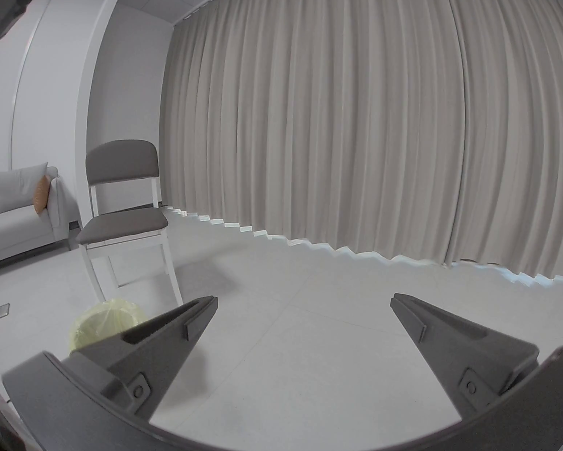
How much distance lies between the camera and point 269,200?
1.631 meters

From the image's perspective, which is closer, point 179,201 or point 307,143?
point 307,143

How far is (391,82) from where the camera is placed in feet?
2.965

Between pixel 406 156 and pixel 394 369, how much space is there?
1.157 metres

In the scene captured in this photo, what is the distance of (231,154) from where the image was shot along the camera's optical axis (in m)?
1.785

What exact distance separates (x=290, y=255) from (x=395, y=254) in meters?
0.786

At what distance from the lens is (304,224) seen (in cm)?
159.2

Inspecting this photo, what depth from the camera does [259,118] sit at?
4.847 ft

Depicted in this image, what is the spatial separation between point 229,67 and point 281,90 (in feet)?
2.420

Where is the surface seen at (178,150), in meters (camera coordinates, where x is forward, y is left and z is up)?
(2.163, 1.353, 0.934)

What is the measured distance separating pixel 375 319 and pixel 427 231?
2.422 ft

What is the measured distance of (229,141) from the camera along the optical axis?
5.729ft

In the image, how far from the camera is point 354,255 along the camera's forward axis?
4.510 feet

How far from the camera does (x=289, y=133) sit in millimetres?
1383

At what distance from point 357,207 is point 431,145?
0.662 metres

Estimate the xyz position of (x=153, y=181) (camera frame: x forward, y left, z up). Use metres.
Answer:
(0.912, 0.704, 0.224)

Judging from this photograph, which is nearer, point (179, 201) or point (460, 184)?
point (460, 184)

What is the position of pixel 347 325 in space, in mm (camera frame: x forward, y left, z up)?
(752, -282, -448)

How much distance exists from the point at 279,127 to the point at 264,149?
0.801 feet

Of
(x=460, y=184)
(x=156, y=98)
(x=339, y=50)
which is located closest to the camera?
(x=460, y=184)

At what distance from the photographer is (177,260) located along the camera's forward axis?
127.1 cm

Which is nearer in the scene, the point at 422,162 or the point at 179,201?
the point at 422,162

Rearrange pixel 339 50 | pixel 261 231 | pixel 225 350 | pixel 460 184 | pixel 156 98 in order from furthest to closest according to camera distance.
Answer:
1. pixel 156 98
2. pixel 261 231
3. pixel 339 50
4. pixel 460 184
5. pixel 225 350
